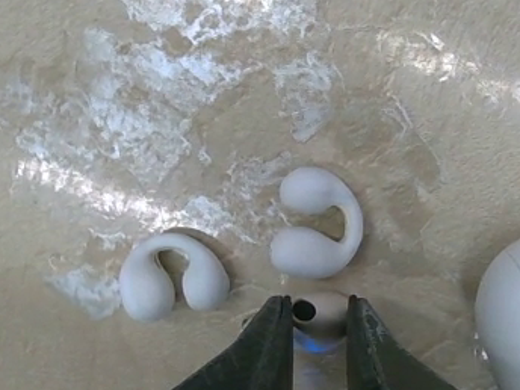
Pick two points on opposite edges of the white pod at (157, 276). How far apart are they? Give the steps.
Real size: about 2.6 cm
Opposite edges: (120, 284), (221, 264)
Apparent size = sqrt((221 - 120)^2 + (284 - 264)^2) = 103 px
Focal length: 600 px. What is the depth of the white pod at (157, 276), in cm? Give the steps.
Distance = focal length * real size / apparent size = 600 * 2.6 / 103 = 15.1 cm
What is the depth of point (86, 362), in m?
0.172
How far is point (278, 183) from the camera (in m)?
0.156
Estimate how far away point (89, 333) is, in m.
0.170
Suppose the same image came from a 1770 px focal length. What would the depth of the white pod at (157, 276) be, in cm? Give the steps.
Distance = focal length * real size / apparent size = 1770 * 2.6 / 103 = 44.7 cm
